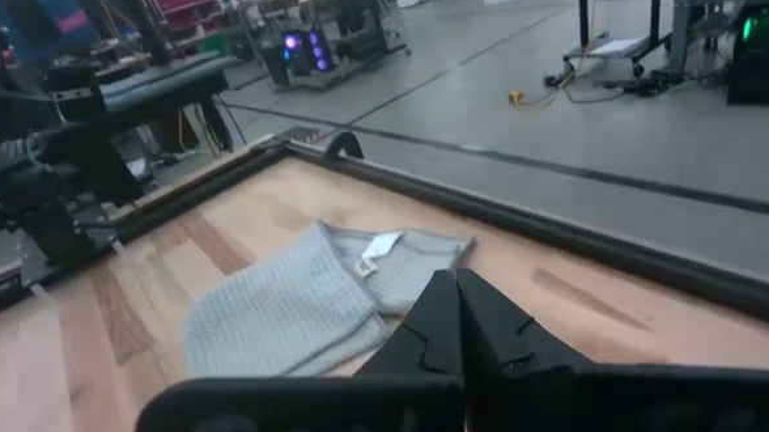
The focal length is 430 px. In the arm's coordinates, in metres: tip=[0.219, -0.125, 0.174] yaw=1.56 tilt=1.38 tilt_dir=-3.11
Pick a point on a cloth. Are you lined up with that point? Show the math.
Cloth: at (287, 320)
Going straight down, the gripper lands: below the picture
Gap right in the picture ≈ -0.165 m
Gap up in the picture ≈ 0.202 m
Picture right, in the arm's axes = (cos(yaw), sin(yaw)) = (cos(1.56), sin(1.56)) = (0.011, 1.000)
Picture up, in the arm's axes = (-sin(yaw), cos(yaw)) = (-1.000, 0.011)
Move = gap right * picture right + gap up * picture up = -0.165 * (0.011, 1.000) + 0.202 * (-1.000, 0.011) = (-0.204, -0.163) m
New position = tip + move = (0.219, -0.125) + (-0.204, -0.163) = (0.015, -0.288) m
Distance to move = sqrt((-0.204)^2 + (-0.163)^2) = 0.261 m
Lined up (within 0.02 m)? 0.261 >= 0.02, so no
